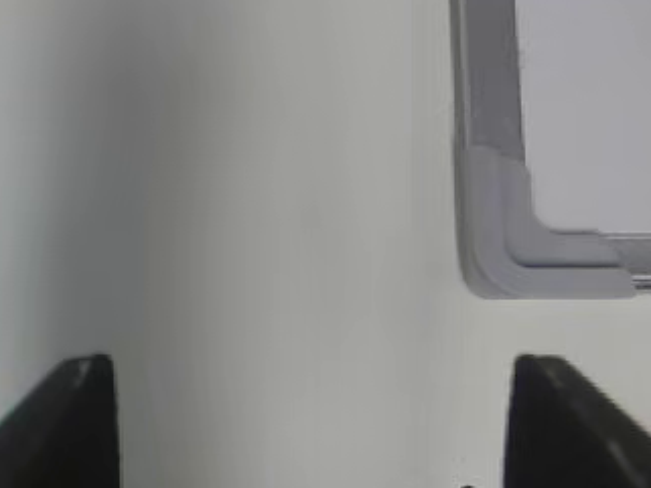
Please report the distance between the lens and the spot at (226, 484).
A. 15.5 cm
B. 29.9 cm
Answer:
B
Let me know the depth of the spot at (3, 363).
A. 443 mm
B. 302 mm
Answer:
B
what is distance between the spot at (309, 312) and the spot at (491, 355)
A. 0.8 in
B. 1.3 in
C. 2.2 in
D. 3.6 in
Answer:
C
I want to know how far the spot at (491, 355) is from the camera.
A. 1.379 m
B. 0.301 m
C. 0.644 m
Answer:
B
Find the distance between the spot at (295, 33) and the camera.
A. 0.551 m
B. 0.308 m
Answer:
B
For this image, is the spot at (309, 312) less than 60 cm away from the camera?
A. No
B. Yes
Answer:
B
